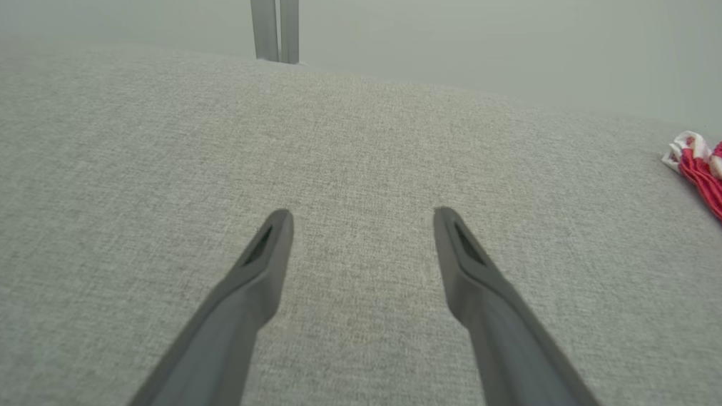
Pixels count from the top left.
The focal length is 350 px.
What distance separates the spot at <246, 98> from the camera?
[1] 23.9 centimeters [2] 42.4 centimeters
[1]
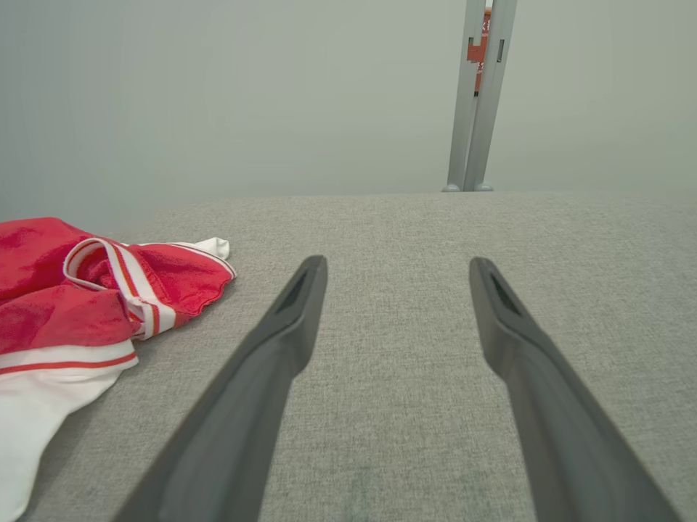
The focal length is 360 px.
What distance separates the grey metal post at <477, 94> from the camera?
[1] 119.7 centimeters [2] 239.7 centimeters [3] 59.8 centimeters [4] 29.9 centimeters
[3]
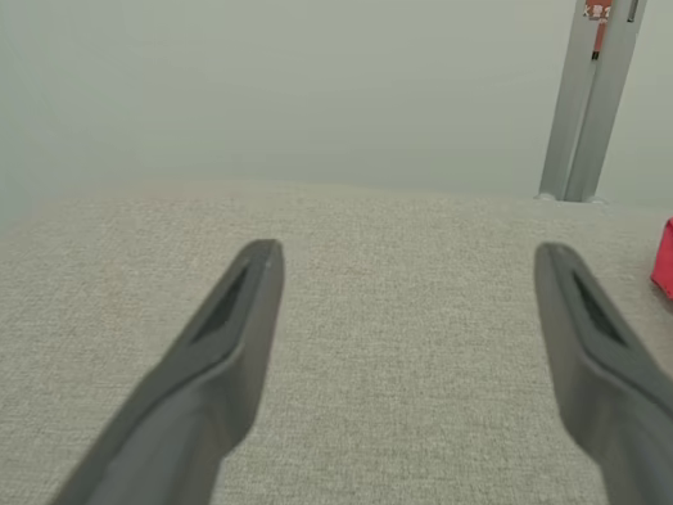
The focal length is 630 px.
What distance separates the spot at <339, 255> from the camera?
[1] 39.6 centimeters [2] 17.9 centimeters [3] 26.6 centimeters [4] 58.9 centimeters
[1]
